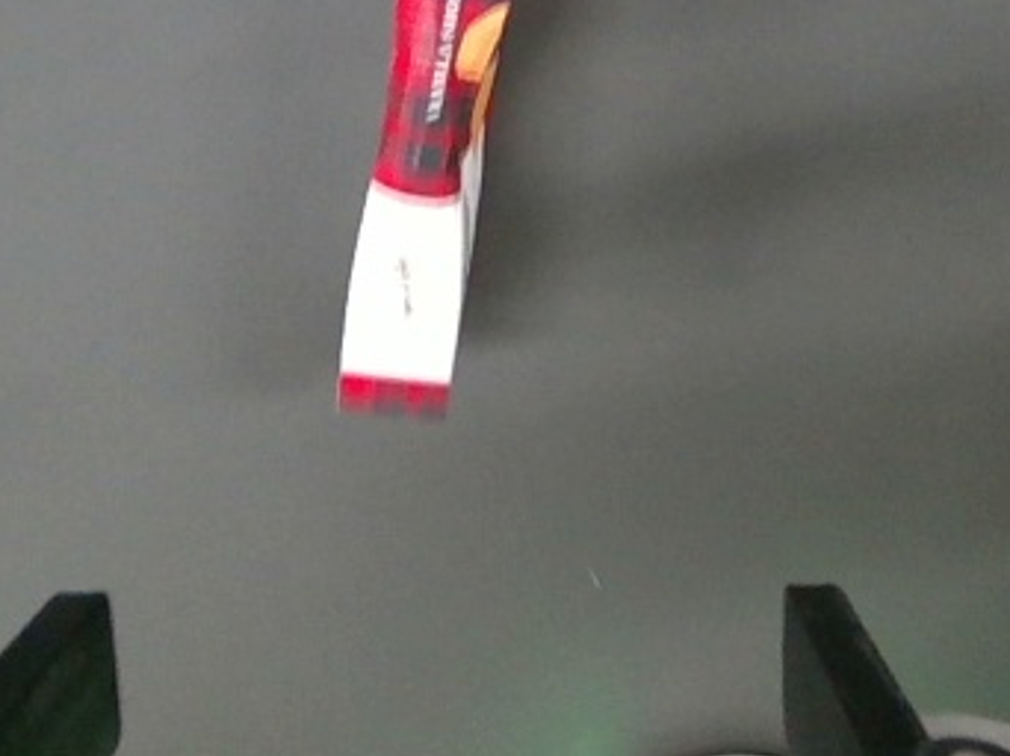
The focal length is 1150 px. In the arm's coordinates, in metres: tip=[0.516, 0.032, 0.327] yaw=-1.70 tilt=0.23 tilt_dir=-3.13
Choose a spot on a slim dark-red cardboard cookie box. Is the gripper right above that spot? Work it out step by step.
Slim dark-red cardboard cookie box: at (429, 140)
Going straight down, the gripper lands at: (460, 116)
Error right in the picture ≈ -0.010 m
Error up in the picture ≈ -0.007 m
Picture right, in the arm's axes = (cos(yaw), sin(yaw)) = (cos(-1.70), sin(-1.70)) = (-0.129, -0.992)
Picture up, in the arm's axes = (-sin(yaw), cos(yaw)) = (0.992, -0.129)
Move = error right × picture right + error up × picture up = -0.010 × (-0.129, -0.992) + (-0.007) × (0.992, -0.129) = (-0.006, 0.011) m
New position = tip + move = (0.516, 0.032) + (-0.006, 0.011) = (0.510, 0.043) m
Distance to move = √((-0.006)² + 0.011²) = 0.013 m
Lined up (within 0.02 m)? 0.013 < 0.02, so yes
